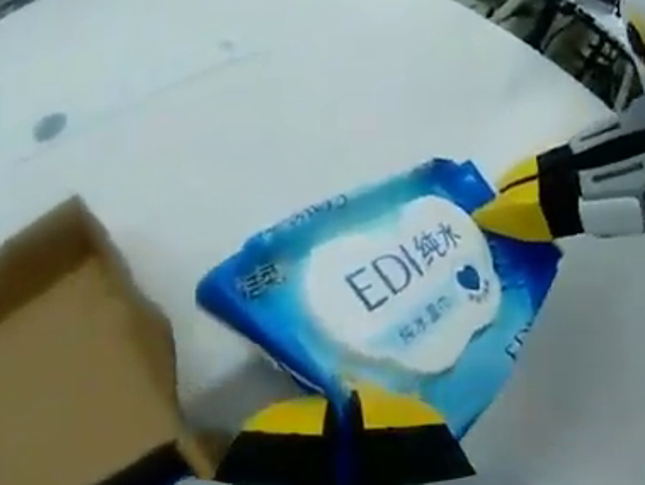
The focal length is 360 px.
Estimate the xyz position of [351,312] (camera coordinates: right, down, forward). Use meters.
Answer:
(0.011, 0.026, 0.134)

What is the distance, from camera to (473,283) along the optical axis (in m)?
0.161

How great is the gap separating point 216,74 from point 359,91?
0.475 ft

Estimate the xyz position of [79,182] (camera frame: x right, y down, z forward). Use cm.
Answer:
(-19.5, -4.5, 23.7)

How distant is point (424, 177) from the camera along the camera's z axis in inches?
7.44

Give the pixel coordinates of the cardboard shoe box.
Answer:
[11,414]

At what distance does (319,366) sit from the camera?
4.78 inches

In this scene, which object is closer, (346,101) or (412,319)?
(412,319)

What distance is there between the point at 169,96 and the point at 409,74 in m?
0.254

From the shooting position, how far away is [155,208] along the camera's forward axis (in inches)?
9.22

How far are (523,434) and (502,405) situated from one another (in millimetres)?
26

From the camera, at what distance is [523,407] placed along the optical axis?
187 millimetres

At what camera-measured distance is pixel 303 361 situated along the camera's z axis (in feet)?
0.397

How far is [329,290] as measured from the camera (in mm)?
137

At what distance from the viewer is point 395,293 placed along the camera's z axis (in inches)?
5.72

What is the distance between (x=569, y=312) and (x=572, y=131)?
26.7 cm

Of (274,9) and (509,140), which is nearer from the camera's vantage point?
(509,140)

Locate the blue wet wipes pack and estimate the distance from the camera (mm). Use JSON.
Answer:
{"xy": [382, 290], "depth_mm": 144}

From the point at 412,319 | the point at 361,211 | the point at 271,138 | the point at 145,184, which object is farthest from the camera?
the point at 271,138
